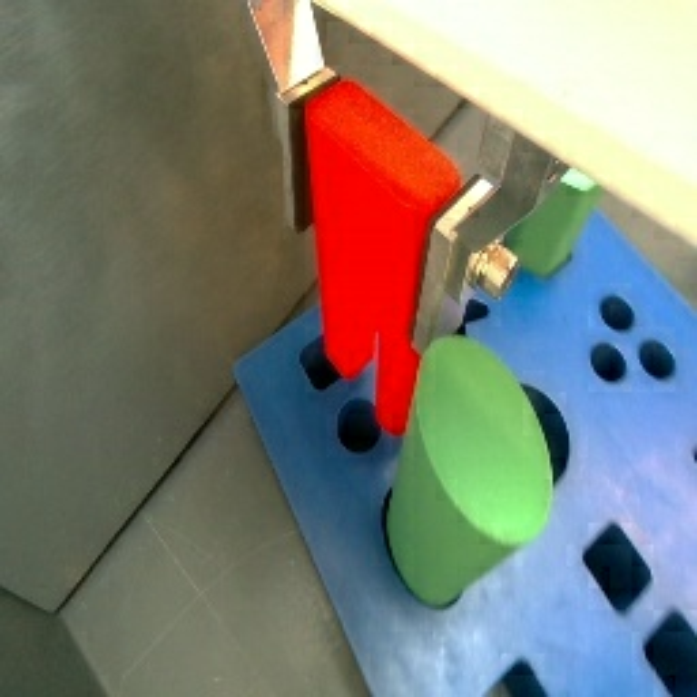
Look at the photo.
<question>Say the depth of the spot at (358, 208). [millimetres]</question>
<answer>~132mm</answer>
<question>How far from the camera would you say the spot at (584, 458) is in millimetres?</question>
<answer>~205mm</answer>
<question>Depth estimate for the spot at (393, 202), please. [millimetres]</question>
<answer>~119mm</answer>
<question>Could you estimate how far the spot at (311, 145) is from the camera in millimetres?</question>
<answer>~139mm</answer>
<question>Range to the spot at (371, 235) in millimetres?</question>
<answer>~132mm</answer>
